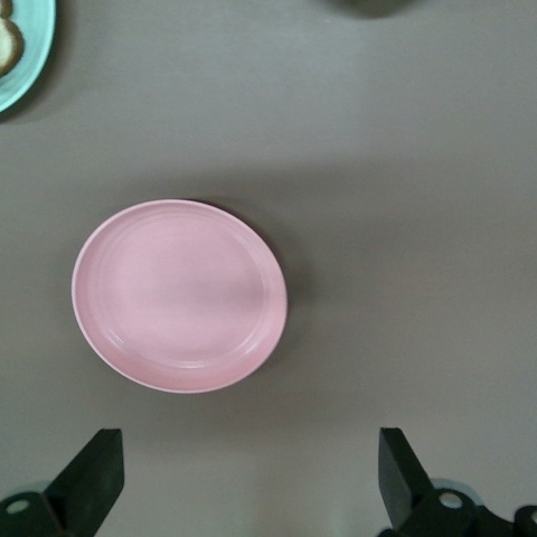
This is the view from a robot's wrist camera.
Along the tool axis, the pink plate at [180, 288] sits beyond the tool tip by 25.8 cm.
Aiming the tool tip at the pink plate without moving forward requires 8.6 cm to the left and 2.5 cm up.
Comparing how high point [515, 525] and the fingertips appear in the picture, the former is lower.
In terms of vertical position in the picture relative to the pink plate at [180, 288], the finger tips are further down.
